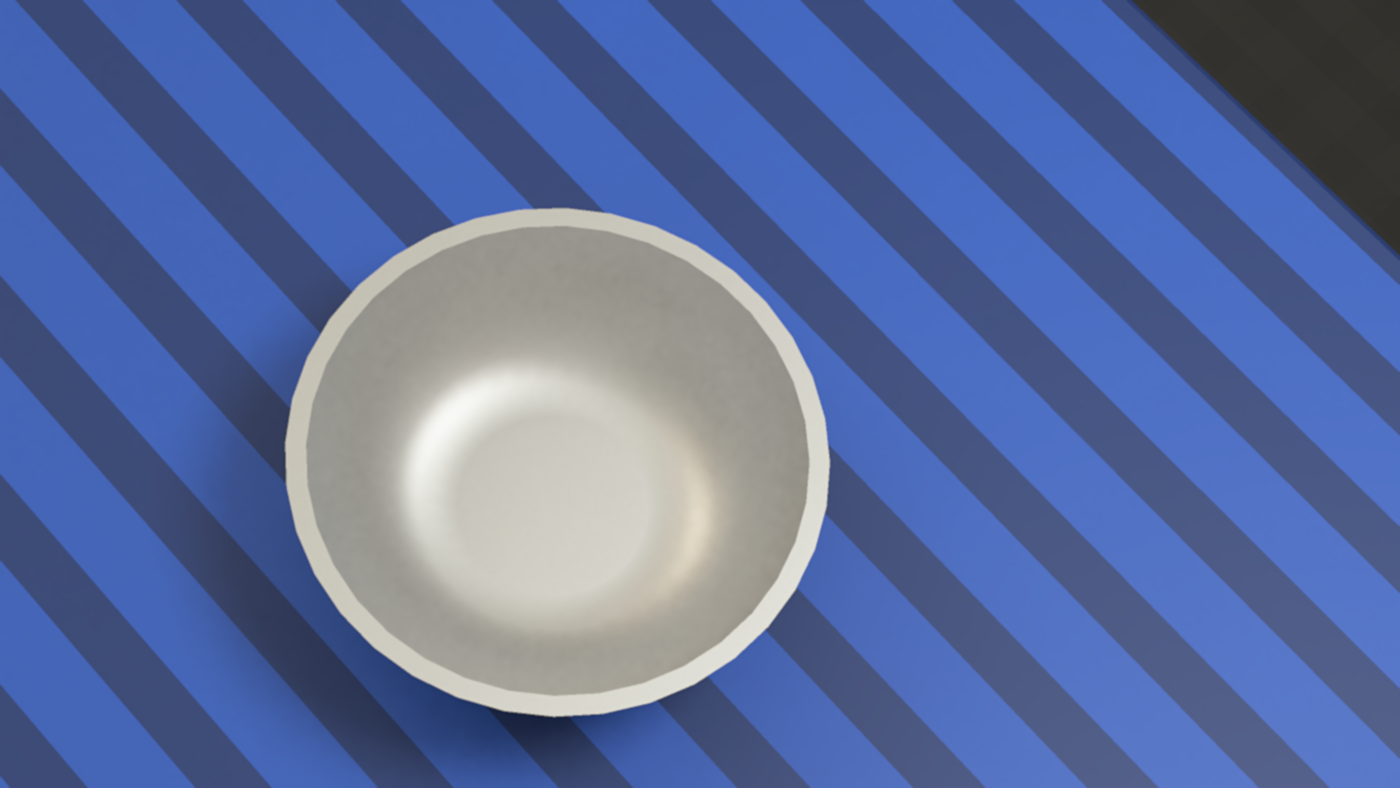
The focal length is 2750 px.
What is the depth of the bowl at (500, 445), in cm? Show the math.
Physical span ≈ 8.0 cm
Edges: (297, 388), (817, 536)
Span in pixels = √((817 - 297)² + (536 - 388)²) = 541 px
Depth = focal length · physical span / span in pixels = 2750 · 8.0 / 541 = 40.7 cm
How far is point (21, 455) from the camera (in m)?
0.426
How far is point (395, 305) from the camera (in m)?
0.419
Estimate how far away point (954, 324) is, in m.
0.450
